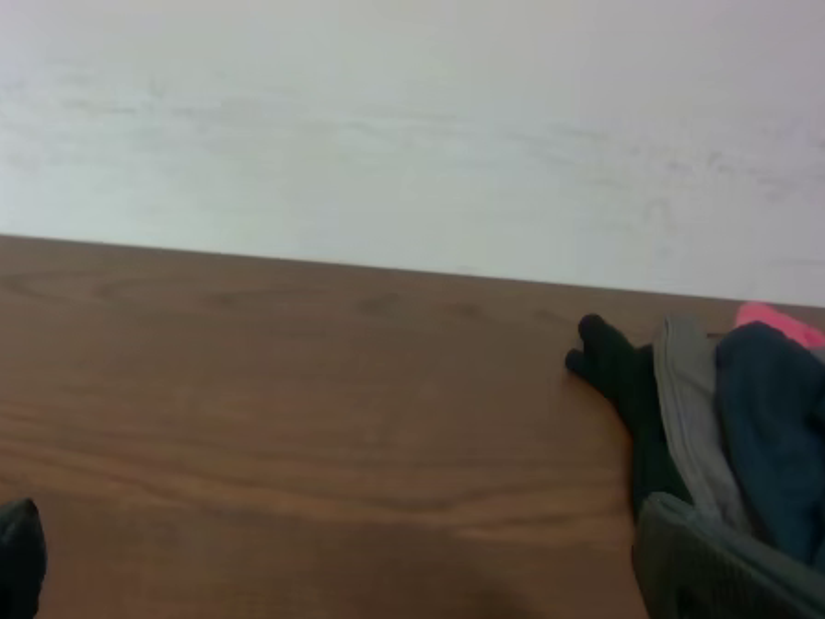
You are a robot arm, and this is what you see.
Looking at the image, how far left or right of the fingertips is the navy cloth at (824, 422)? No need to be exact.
11 inches right to line up with the navy cloth at (824, 422).
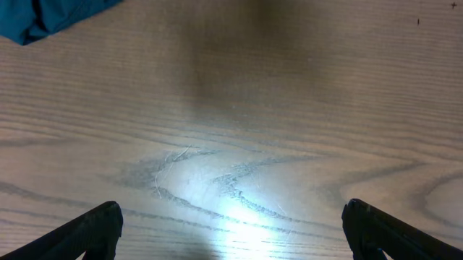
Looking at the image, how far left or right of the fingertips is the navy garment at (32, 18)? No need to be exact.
7 inches left to line up with the navy garment at (32, 18).
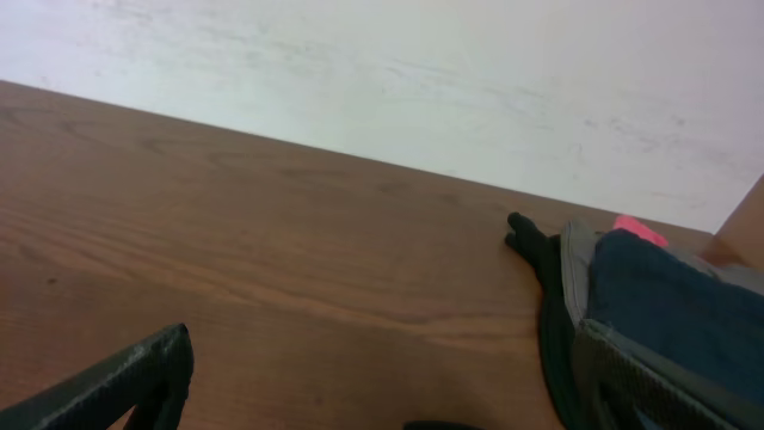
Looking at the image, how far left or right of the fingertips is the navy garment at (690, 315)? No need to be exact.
11 inches right to line up with the navy garment at (690, 315).
